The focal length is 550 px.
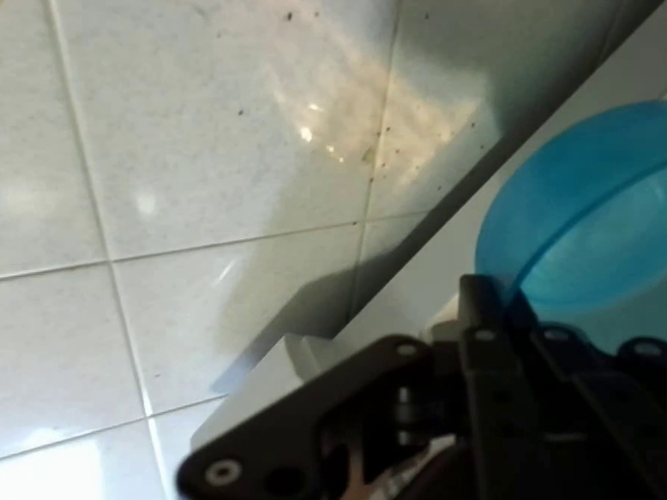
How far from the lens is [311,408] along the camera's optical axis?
0.330 feet

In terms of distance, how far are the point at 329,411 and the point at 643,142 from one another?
103mm

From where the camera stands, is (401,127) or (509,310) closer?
(509,310)

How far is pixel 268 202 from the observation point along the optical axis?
8.93 inches

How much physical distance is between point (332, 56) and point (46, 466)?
242 millimetres

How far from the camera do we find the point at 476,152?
0.250 meters

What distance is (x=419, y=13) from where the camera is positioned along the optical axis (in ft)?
0.640

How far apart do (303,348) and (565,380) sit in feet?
0.522

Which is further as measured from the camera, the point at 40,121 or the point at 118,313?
the point at 118,313

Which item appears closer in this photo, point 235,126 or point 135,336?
point 235,126

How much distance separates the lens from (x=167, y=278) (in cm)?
23.4

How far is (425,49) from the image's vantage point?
8.07 inches

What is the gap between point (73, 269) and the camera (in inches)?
8.48

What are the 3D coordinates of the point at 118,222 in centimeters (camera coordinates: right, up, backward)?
(-7.8, 1.0, -20.8)

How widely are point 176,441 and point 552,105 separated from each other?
0.868ft

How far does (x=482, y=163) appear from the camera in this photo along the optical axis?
25.6 cm

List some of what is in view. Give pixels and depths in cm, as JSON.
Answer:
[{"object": "light-blue bowl", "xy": [599, 244], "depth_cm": 19.6}]

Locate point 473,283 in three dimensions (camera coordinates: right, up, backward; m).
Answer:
(0.041, -0.010, -0.157)
